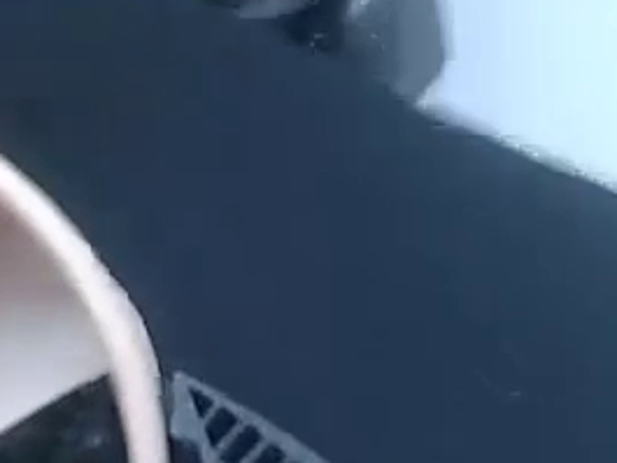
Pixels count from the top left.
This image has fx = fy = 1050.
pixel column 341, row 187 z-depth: 45.0 centimeters.
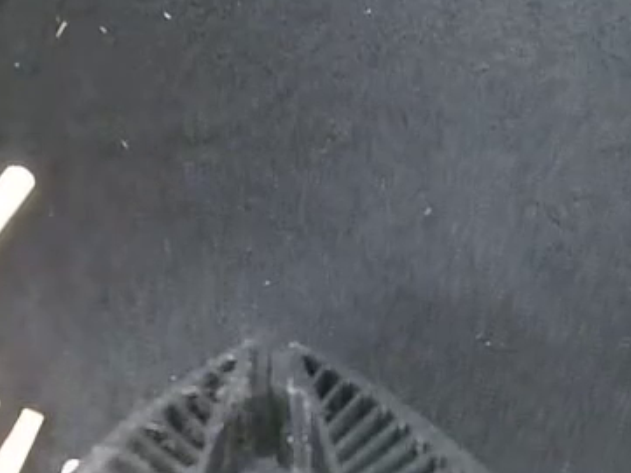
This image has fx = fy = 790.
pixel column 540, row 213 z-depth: 15.8 centimeters.
